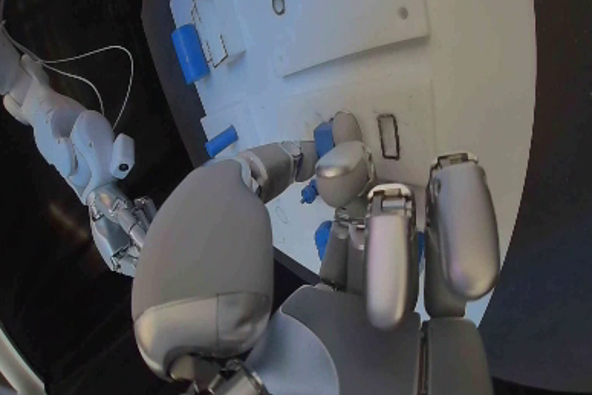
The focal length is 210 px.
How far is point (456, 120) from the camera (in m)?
0.090
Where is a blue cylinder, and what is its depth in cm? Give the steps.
Location: (185, 42)
Edge pixels: (181, 26), (198, 79)
Span in the image = √((198 - 181)² + (79 - 26)²) = 56 px
True span ≈ 5.8 cm
Depth = focal length · true span / span in the image = 210 · 5.8 / 56 = 21.8 cm
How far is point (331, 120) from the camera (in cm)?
13.7
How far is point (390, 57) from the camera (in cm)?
10.0
